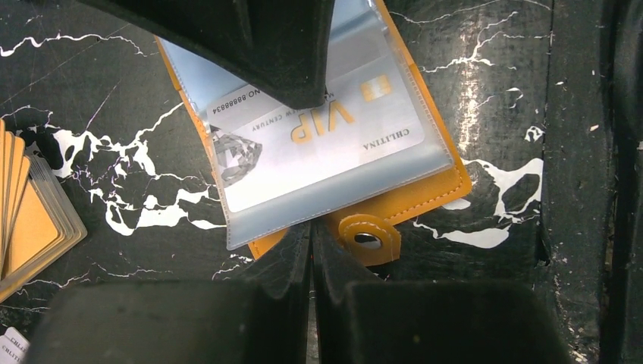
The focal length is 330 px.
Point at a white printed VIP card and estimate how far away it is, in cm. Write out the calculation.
Location: (296, 147)
Edges: (218, 170), (410, 96)
Apparent span = √((410 - 218)² + (170 - 96)²) = 206 px
True span ≈ 9.1 cm
Depth = focal length × true span / apparent span = 330 × 9.1 / 206 = 14.6 cm
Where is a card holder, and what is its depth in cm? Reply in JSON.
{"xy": [403, 180], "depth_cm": 12.6}
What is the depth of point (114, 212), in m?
0.18
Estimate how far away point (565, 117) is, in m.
0.14
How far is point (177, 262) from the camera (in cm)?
17.4
